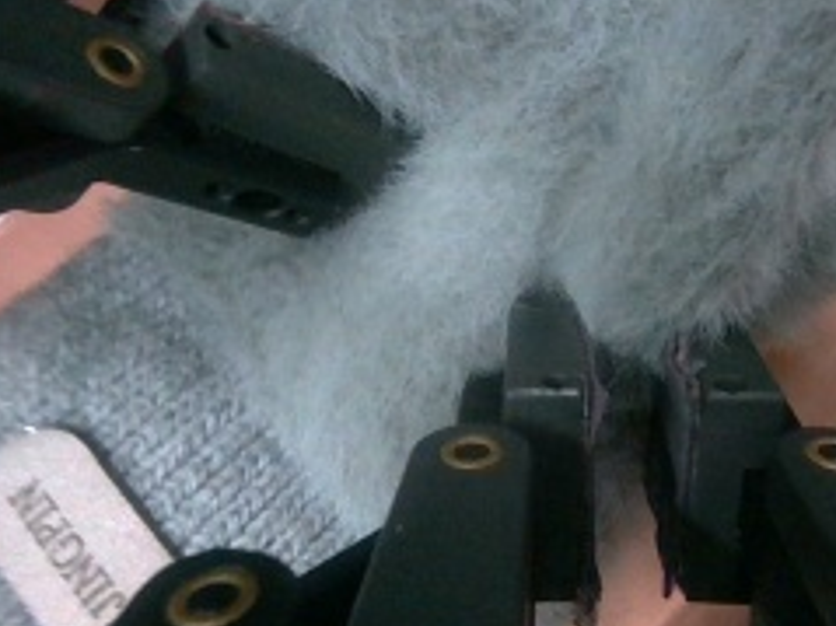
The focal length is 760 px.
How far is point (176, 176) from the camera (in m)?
0.085
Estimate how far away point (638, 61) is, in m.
0.087
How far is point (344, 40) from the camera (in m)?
0.084
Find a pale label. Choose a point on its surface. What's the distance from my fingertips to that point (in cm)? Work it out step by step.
Where the fingertips would meet: at (594, 344), depth ≈ 11.2 cm
Pale label: at (57, 550), depth ≈ 7.6 cm
Ahead = object depth - fingertip depth = 7.6 - 11.2 = -3.6 cm
Right of the fingertips ≈ -5.7 cm
Down from the fingertips ≈ 1.9 cm
Straight-line distance = sqrt(ahead^2 + right^2 + down^2) = sqrt((-3.6)^2 + (-5.7)^2 + 1.9^2) = 7.0 cm
